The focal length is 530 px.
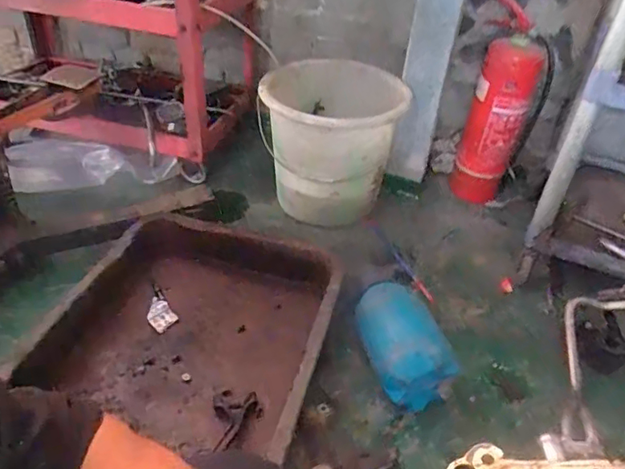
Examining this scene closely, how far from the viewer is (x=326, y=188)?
3.768ft

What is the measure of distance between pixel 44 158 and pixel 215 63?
1.605 feet

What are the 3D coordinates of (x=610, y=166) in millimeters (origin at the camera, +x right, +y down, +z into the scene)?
(681, -155, 1207)

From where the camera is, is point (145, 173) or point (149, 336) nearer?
point (149, 336)

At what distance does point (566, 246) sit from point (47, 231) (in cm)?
103.0

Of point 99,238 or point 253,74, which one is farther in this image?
point 253,74

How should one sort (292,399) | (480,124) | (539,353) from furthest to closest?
(480,124) → (539,353) → (292,399)

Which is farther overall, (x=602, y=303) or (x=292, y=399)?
(x=602, y=303)

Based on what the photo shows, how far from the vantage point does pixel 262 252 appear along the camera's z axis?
3.452 ft

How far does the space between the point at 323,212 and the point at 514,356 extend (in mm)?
500

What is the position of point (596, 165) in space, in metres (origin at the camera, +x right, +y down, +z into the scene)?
(0.653, -0.158, 1.216)

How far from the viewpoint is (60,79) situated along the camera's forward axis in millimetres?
1022

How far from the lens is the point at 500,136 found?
1.214 m

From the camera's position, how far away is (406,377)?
0.853m

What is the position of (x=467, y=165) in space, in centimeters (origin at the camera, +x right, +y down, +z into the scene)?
(37.3, -16.7, 127.4)

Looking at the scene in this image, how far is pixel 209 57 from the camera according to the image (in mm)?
1338

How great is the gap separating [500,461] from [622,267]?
90.2cm

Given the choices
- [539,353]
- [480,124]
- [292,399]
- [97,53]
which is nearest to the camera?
[292,399]

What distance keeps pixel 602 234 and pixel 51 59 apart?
4.553 ft

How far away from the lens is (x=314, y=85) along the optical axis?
117.5 centimetres

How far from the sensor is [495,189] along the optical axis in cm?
133.2

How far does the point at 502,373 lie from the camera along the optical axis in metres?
0.921

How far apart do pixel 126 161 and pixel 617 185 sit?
112.9 cm
